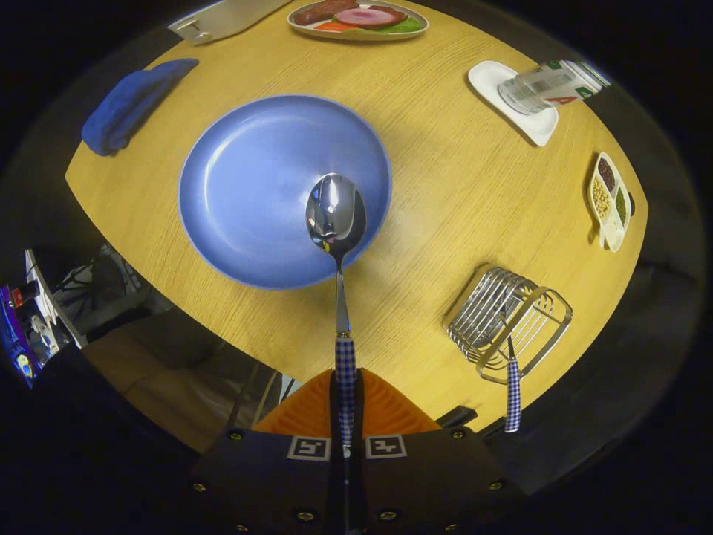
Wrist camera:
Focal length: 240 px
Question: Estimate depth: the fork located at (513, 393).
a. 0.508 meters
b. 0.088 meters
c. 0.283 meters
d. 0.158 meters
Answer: d

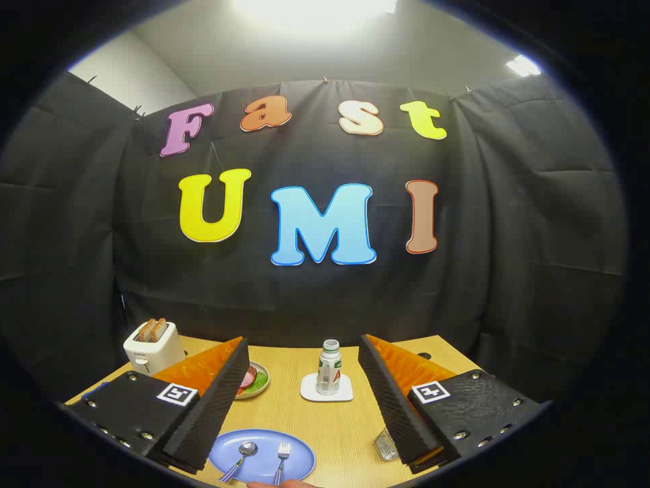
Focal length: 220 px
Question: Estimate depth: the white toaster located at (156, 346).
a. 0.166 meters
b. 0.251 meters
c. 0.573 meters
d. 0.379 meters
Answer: d

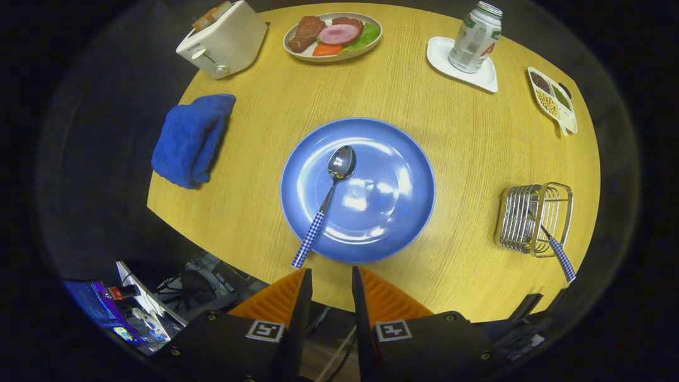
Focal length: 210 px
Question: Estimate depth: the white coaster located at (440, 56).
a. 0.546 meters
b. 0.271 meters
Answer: b

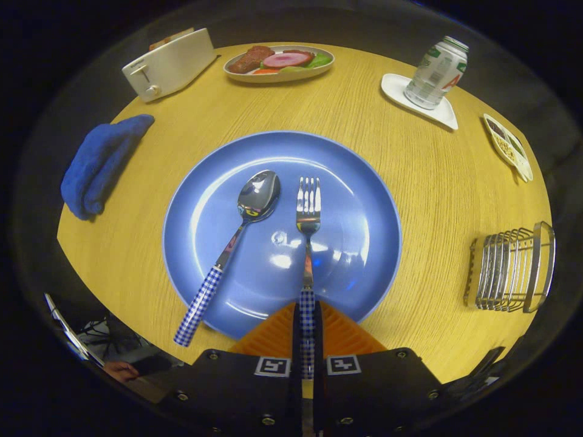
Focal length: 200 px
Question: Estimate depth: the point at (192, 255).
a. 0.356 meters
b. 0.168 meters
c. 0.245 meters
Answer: b

